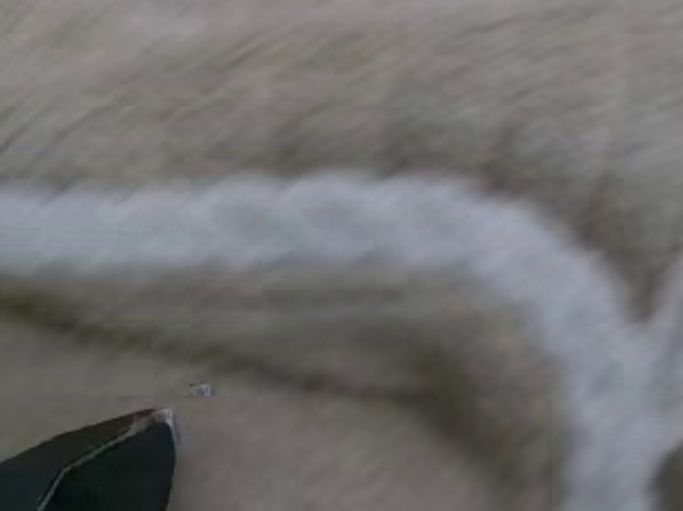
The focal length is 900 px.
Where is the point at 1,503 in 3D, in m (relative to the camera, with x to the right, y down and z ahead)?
(-0.027, 0.020, 0.071)

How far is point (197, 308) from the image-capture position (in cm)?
10.2

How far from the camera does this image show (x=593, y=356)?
9.0 cm

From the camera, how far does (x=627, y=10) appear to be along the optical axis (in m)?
0.103

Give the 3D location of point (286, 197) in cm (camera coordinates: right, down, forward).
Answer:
(-0.6, -0.6, 9.4)

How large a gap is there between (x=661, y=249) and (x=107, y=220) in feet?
0.196

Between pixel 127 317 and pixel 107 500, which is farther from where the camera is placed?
pixel 127 317

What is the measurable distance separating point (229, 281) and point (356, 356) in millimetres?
16

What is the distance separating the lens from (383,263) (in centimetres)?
9.0

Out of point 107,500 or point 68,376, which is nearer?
point 107,500

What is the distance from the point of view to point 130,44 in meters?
0.106

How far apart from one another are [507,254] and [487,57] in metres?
0.024

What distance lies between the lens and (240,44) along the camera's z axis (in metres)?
0.103

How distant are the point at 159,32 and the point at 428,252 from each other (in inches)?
1.67

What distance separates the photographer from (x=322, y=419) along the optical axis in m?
0.106

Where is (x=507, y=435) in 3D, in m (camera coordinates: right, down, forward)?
(0.018, 0.019, 0.092)

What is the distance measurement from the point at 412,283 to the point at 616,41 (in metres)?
0.037

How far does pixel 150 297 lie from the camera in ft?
0.339

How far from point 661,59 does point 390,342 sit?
0.142 ft

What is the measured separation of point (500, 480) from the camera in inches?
3.73
